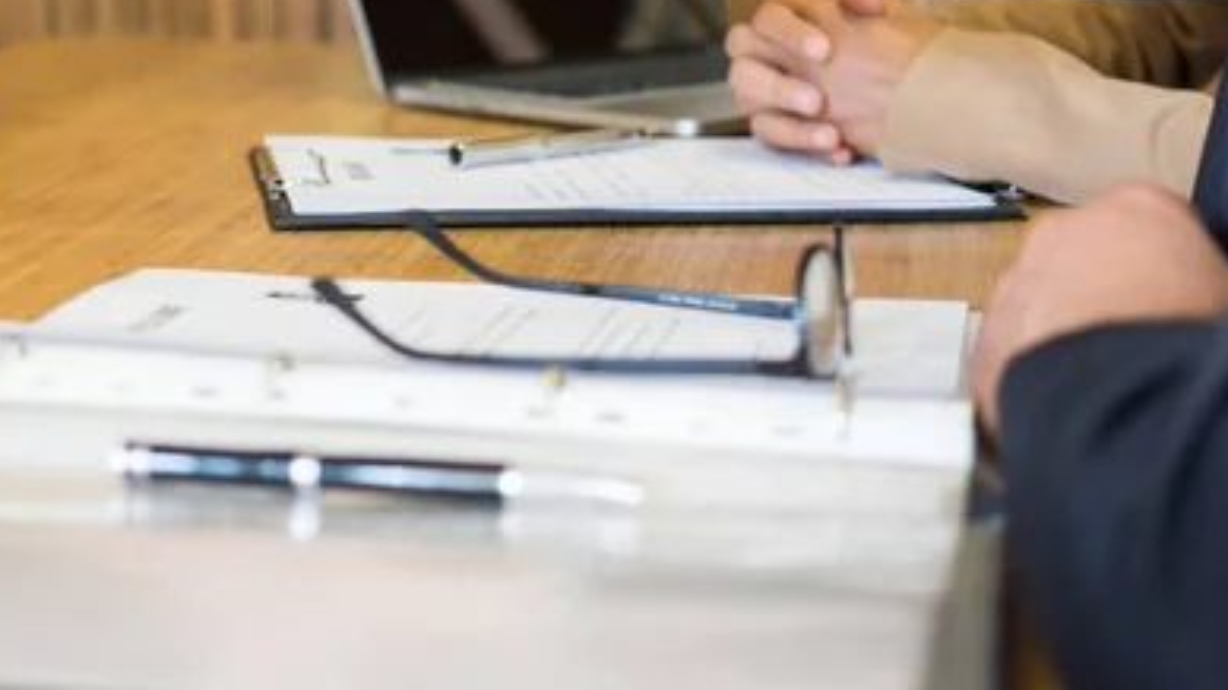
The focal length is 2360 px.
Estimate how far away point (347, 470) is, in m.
0.683
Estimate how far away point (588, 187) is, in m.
1.169
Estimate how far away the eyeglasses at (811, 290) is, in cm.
78.7
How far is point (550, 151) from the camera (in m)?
1.329
